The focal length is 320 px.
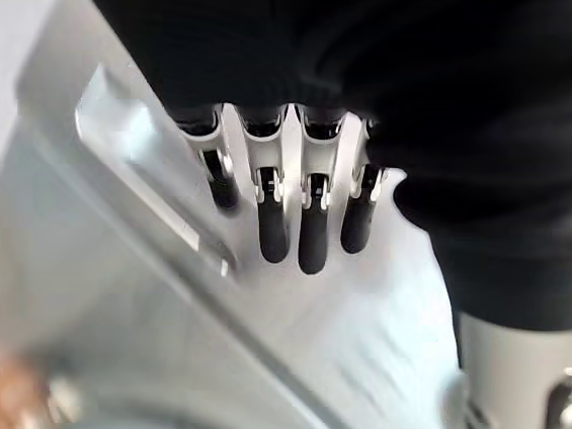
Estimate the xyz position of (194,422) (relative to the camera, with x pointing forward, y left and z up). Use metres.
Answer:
(0.167, 0.049, -0.112)

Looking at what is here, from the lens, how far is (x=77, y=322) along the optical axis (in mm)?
185

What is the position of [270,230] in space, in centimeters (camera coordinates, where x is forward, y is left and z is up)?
(14.3, 0.7, -0.7)

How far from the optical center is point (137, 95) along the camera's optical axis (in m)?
0.169

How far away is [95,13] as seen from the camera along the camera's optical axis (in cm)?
17.7

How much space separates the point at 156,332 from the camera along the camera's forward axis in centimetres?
17.1

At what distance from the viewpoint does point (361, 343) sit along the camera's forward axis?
14.5 centimetres

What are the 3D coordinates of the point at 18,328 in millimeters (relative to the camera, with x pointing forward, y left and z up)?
(196, 163, -70)

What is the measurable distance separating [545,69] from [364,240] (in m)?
0.104

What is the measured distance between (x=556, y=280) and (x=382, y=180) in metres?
0.082

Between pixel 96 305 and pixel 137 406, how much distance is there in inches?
2.42

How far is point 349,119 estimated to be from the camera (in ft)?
0.479

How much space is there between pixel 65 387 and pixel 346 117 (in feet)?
0.738

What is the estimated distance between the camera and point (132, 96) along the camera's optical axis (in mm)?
170

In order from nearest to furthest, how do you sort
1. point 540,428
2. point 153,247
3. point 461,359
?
point 540,428, point 461,359, point 153,247

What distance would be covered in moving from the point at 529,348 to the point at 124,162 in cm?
18.4

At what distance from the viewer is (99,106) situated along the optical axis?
0.572 feet

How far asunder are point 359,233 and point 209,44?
98mm

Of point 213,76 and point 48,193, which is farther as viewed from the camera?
point 48,193

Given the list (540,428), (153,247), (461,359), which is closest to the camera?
(540,428)

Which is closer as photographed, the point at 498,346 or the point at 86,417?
the point at 498,346

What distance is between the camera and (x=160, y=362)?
0.171 m
